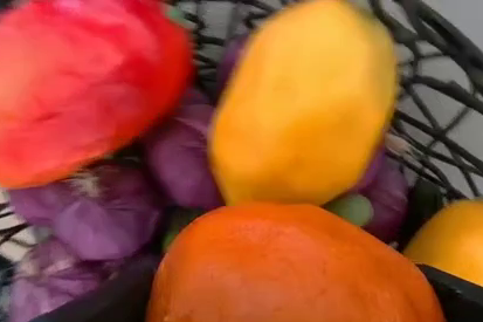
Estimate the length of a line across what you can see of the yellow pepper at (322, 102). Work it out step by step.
True span ≈ 5.8 cm
Endpoints: (220, 101), (396, 103)
Apparent span = sqrt((396 - 220)^2 + (103 - 101)^2) = 176 px
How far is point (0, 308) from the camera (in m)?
0.24
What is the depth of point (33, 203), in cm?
18.2
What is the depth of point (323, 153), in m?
0.12
